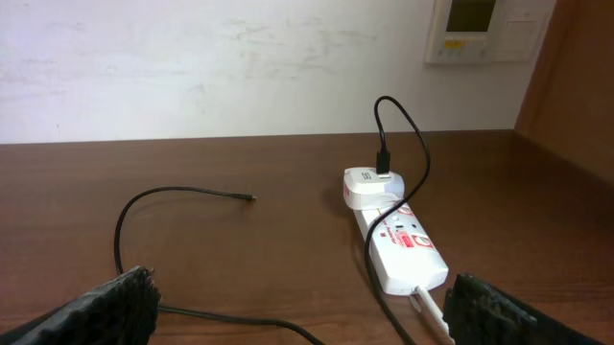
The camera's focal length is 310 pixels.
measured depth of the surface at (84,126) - 57.7 cm
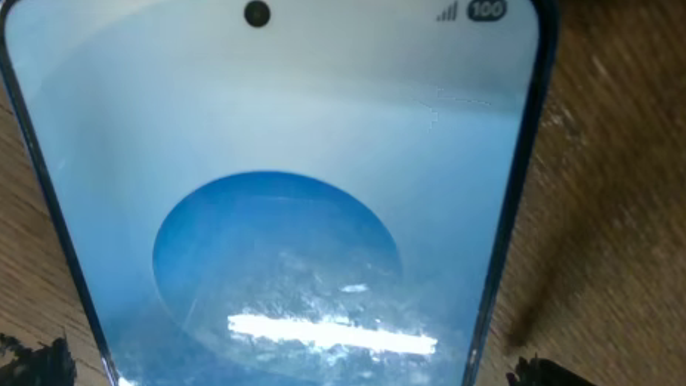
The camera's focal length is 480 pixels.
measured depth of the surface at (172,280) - 9.0 cm
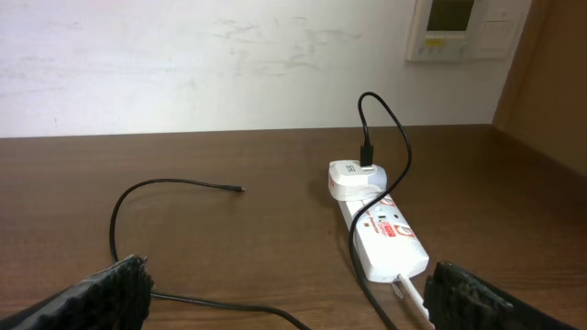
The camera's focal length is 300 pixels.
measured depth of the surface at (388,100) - 63.0 cm
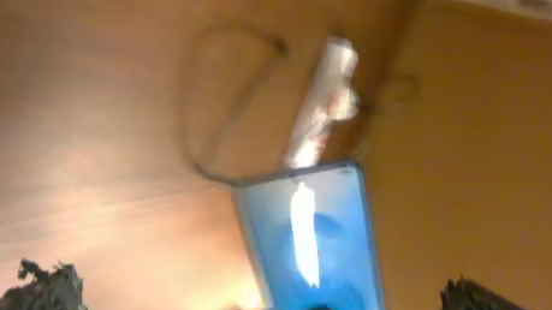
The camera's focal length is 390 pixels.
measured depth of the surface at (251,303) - 80.9 cm
